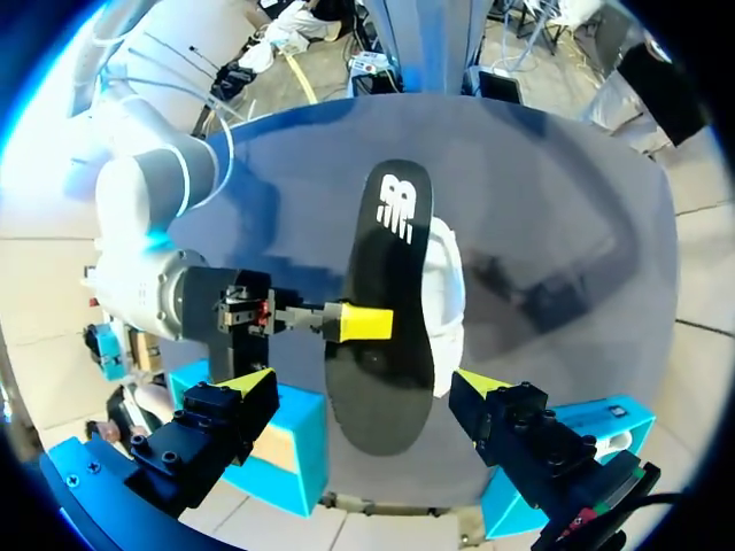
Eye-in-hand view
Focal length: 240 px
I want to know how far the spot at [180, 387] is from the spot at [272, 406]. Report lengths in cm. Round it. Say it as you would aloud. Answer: fifty-seven centimetres
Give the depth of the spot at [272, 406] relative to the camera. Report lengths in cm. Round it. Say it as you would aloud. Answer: nine centimetres
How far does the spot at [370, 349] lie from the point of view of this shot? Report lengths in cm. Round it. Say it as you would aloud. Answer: seventeen centimetres
